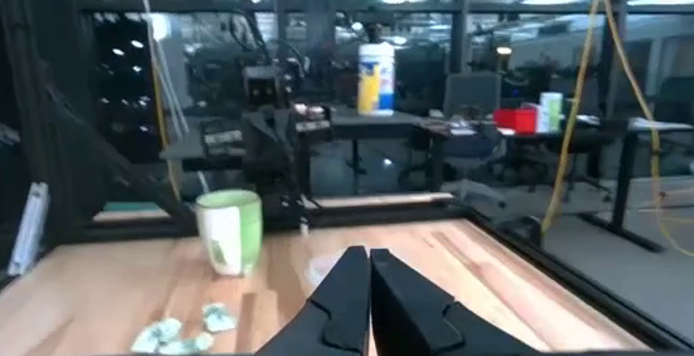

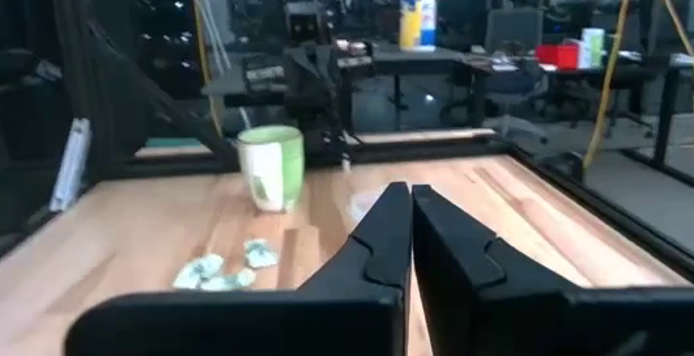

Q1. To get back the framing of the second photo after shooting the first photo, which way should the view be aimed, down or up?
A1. down

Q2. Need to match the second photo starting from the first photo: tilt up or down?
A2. down

